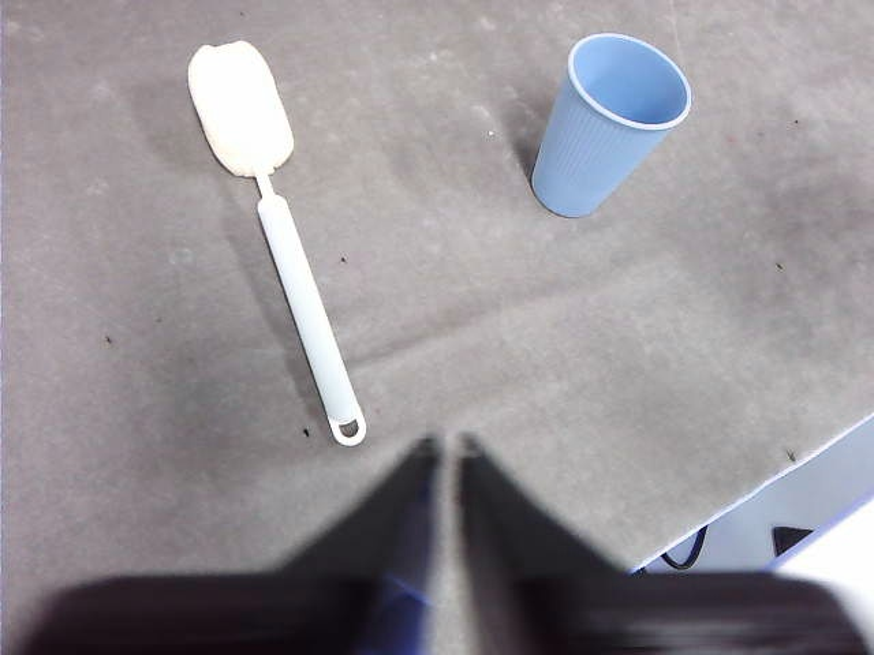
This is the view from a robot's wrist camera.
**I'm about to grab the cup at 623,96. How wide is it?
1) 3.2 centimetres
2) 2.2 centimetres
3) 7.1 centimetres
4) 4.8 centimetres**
3

